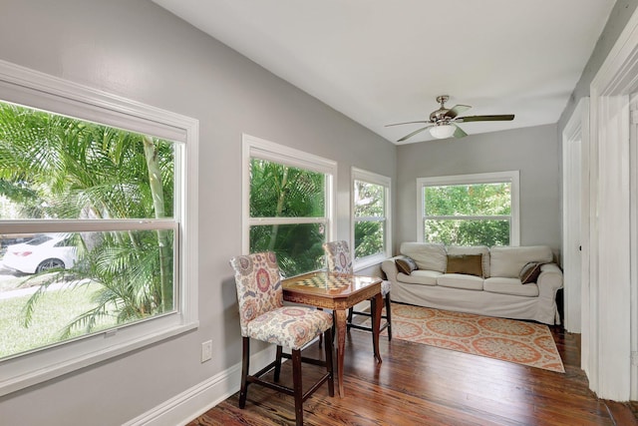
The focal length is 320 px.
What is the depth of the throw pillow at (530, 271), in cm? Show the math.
Opposite edges: (521, 283), (543, 263)
Physical size ≈ 35.9 cm
Apparent size = √((543 − 521)² + (283 − 263)²) = 30 px
Distance = focal length × physical size ÷ apparent size = 320 × 35.9 ÷ 30 = 382.9 cm
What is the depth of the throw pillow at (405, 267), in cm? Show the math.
Opposite edges: (395, 265), (416, 265)
Physical size ≈ 29.8 cm
Apparent size = 416 − 395 = 21 px
Distance = focal length × physical size ÷ apparent size = 320 × 29.8 ÷ 21 = 454.1 cm
